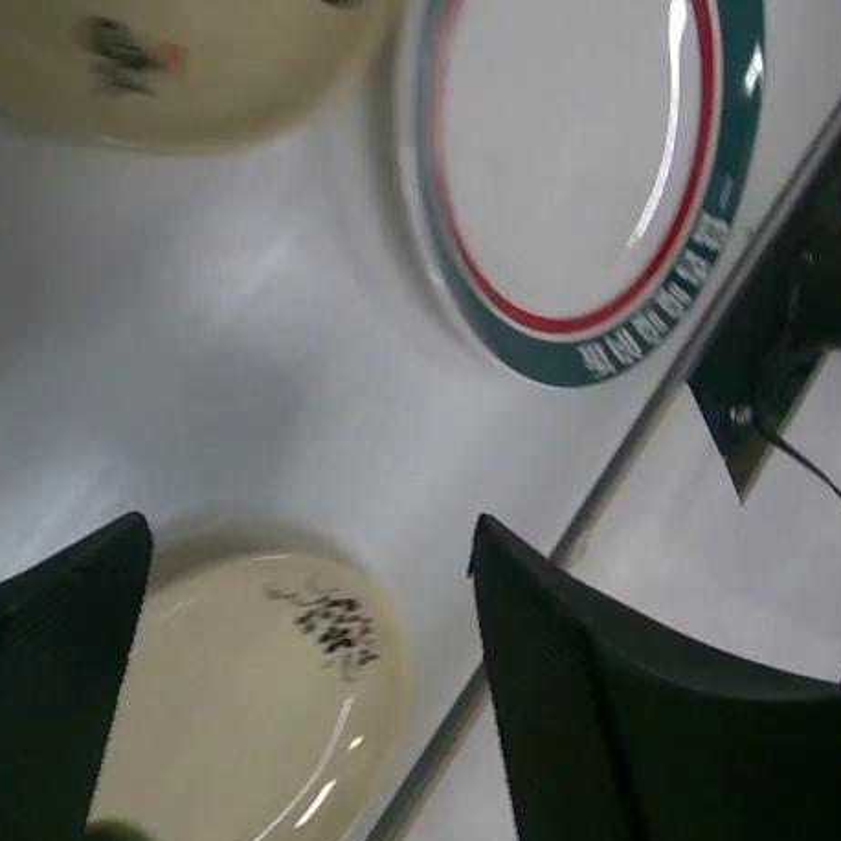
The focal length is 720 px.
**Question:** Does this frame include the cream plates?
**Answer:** yes

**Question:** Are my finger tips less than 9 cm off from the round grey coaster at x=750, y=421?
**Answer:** not in the image

